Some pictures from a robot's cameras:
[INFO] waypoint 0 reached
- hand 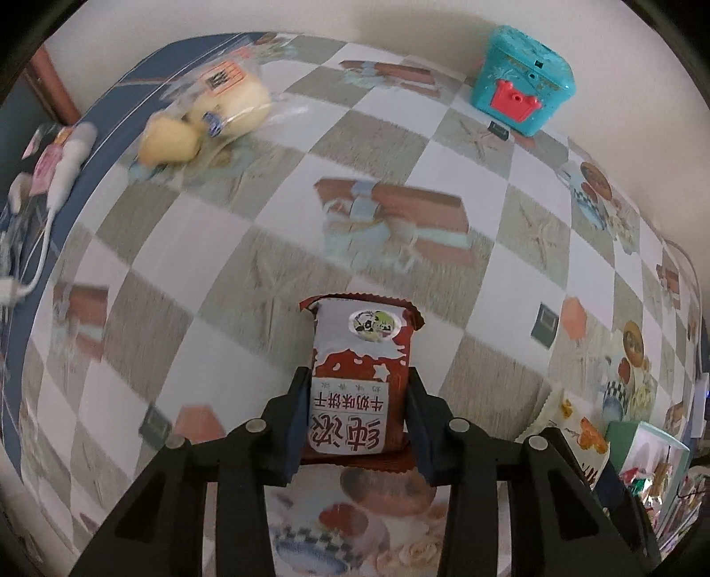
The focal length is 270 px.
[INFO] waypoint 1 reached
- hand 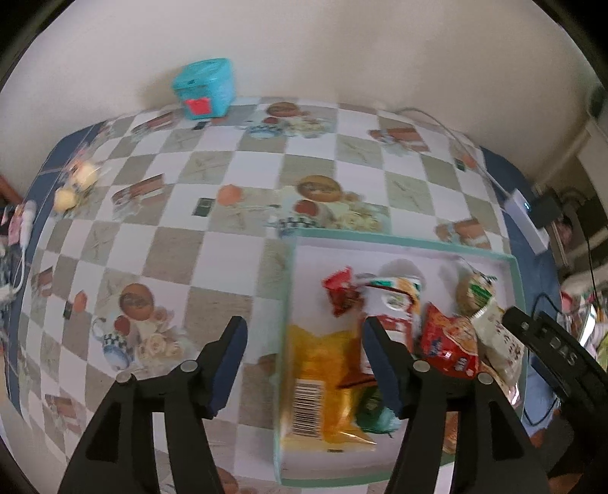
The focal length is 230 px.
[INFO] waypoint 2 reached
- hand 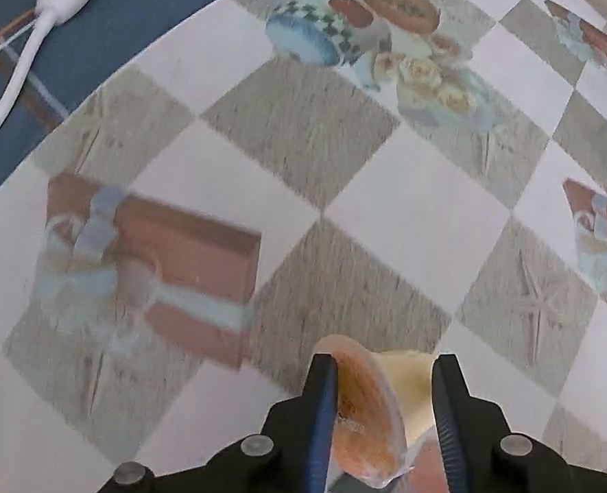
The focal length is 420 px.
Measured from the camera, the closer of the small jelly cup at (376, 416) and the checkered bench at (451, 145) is the small jelly cup.
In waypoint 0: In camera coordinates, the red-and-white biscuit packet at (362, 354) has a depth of 0.11 metres.
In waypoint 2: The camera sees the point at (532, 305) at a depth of 0.17 metres.
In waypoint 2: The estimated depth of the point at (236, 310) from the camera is 0.15 metres.
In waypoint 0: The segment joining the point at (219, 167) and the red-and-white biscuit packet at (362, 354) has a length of 0.15 metres.
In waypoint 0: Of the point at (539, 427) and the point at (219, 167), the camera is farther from the point at (219, 167).
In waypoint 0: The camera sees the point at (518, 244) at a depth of 0.15 metres.
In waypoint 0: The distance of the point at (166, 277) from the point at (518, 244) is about 0.22 metres.
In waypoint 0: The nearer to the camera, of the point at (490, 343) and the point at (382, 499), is the point at (382, 499).
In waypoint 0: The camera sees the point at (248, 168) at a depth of 0.15 metres.
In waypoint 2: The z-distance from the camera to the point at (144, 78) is 0.17 metres.
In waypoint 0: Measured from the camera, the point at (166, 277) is 0.13 metres away.
